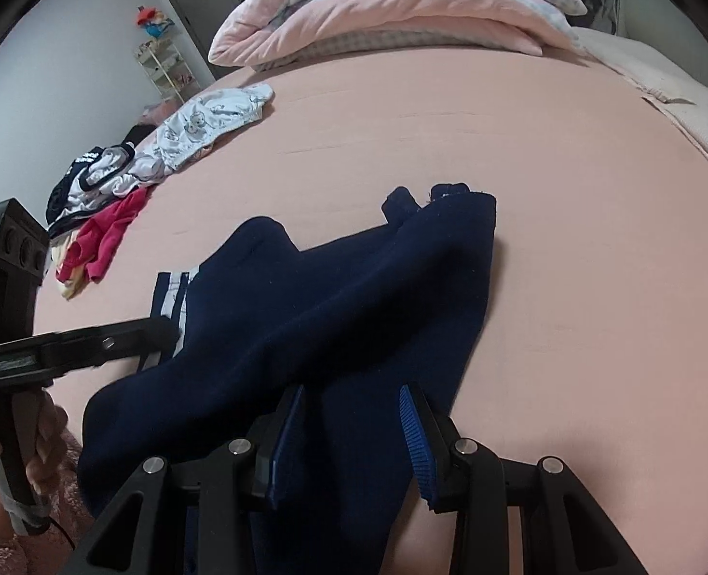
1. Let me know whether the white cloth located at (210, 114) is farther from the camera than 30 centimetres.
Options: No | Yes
Yes
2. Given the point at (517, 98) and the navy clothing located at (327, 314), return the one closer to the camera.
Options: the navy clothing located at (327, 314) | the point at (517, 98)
the navy clothing located at (327, 314)
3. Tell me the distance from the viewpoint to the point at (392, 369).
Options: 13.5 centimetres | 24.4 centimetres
13.5 centimetres
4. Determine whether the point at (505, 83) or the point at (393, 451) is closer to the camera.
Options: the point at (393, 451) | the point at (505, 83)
the point at (393, 451)
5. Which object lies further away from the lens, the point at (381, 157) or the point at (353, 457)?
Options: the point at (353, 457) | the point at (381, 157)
the point at (381, 157)
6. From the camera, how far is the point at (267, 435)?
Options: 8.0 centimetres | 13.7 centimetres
8.0 centimetres
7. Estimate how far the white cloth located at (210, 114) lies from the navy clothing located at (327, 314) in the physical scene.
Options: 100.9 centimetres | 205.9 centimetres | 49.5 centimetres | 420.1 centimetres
49.5 centimetres
